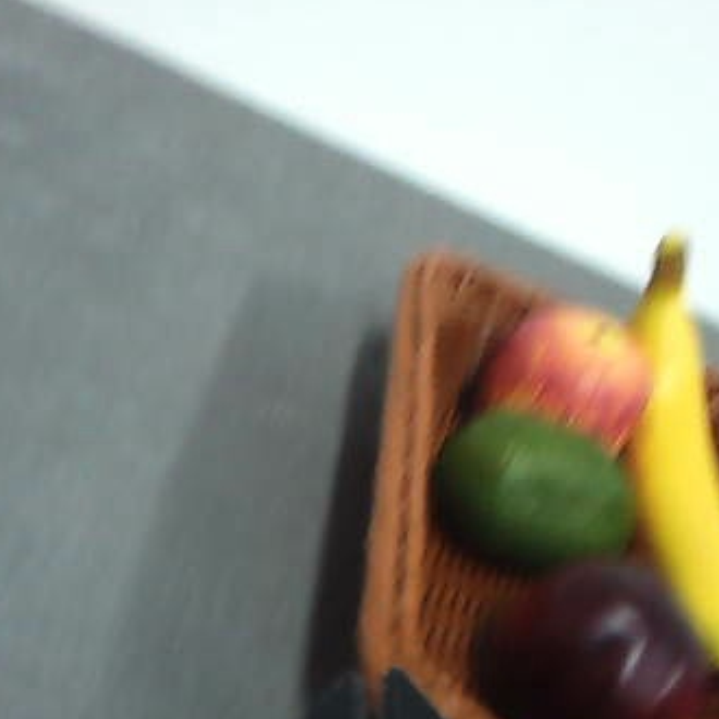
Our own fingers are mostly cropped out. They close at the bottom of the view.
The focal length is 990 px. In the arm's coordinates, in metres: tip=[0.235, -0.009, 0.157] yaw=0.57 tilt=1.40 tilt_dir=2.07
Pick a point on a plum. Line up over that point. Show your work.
Plum: pixel (604, 661)
Going straight down, the gripper lands: below the image
Error right in the image ≈ 0.099 m
Error up in the image ≈ 0.119 m
Image right, in the arm's axes = (cos(yaw), sin(yaw)) = (cos(0.57), sin(0.57)) = (0.842, 0.540)
Image up, in the arm's axes = (-sin(yaw), cos(yaw)) = (-0.540, 0.842)
Move = error right × image right + error up × image up = 0.099 × (0.842, 0.540) + 0.119 × (-0.540, 0.842) = (0.019, 0.154) m
Goal = tip + move = (0.235, -0.009) + (0.019, 0.154) = (0.254, 0.145) m
Distance to move = √(0.019² + 0.154²) = 0.155 m
Lined up before moving (within 0.02 m)? 0.155 ≥ 0.02, so no
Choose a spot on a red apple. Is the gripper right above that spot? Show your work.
Red apple: pixel (576, 364)
Going straight down, the gripper lands: below the image
Error right in the image ≈ 0.105 m
Error up in the image ≈ 0.269 m
Image right, in the arm's axes = (cos(yaw), sin(yaw)) = (cos(0.57), sin(0.57)) = (0.842, 0.540)
Image up, in the arm's axes = (-sin(yaw), cos(yaw)) = (-0.540, 0.842)
Move = error right × image right + error up × image up = 0.105 × (0.842, 0.540) + 0.269 × (-0.540, 0.842) = (-0.057, 0.283) m
Goal = tip + move = (0.235, -0.009) + (-0.057, 0.283) = (0.178, 0.274) m
Distance to move = √((-0.057)² + 0.283²) = 0.289 m
Lined up (within 0.02 m)? 0.289 ≥ 0.02, so no
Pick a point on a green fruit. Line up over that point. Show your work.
Green fruit: pixel (534, 489)
Going straight down, the gripper lands: below the image
Error right in the image ≈ 0.089 m
Error up in the image ≈ 0.202 m
Image right, in the arm's axes = (cos(yaw), sin(yaw)) = (cos(0.57), sin(0.57)) = (0.842, 0.540)
Image up, in the arm's axes = (-sin(yaw), cos(yaw)) = (-0.540, 0.842)
Move = error right × image right + error up × image up = 0.089 × (0.842, 0.540) + 0.202 × (-0.540, 0.842) = (-0.034, 0.218) m
Goal = tip + move = (0.235, -0.009) + (-0.034, 0.218) = (0.201, 0.209) m
Distance to move = √((-0.034)² + 0.218²) = 0.221 m
Lined up before moving (within 0.02 m)? 0.221 ≥ 0.02, so no
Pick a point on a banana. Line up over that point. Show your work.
Banana: pixel (687, 484)
Going straight down, the gripper lands: below the image
Error right in the image ≈ 0.166 m
Error up in the image ≈ 0.251 m
Image right, in the arm's axes = (cos(yaw), sin(yaw)) = (cos(0.57), sin(0.57)) = (0.842, 0.540)
Image up, in the arm's axes = (-sin(yaw), cos(yaw)) = (-0.540, 0.842)
Move = error right × image right + error up × image up = 0.166 × (0.842, 0.540) + 0.251 × (-0.540, 0.842) = (0.004, 0.301) m
Goal = tip + move = (0.235, -0.009) + (0.004, 0.301) = (0.239, 0.292) m
Distance to move = √(0.004² + 0.301²) = 0.301 m
Lined up before moving (within 0.02 m)? 0.301 ≥ 0.02, so no
